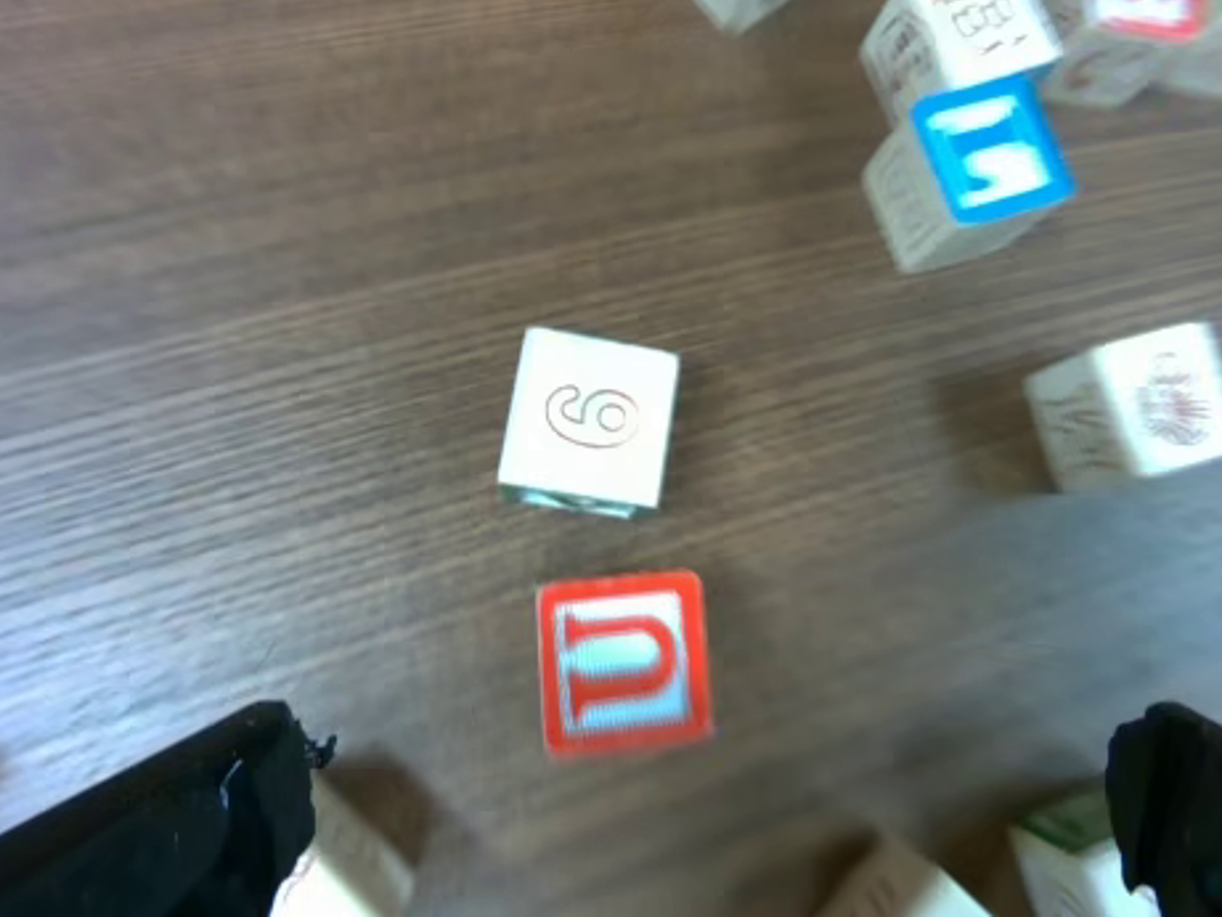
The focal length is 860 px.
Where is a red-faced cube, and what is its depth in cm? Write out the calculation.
Location: (626, 687)
Endpoints: (615, 579), (631, 748)
Size in pixels = √((631 - 615)² + (748 - 579)²) = 170 px
Real size ≈ 3.0 cm
Depth = focal length · real size / size in pixels = 860 · 3.0 / 170 = 15.2 cm
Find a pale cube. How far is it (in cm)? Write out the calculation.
Location: (597, 385)
Endpoints: (511, 412), (665, 437)
Size in pixels = √((665 - 511)² + (437 - 412)²) = 156 px
Real size ≈ 2.9 cm
Depth = focal length · real size / size in pixels = 860 · 2.9 / 156 = 16.0 cm
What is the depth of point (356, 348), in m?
0.184
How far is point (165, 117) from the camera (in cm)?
18.5
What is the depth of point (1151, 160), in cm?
23.5
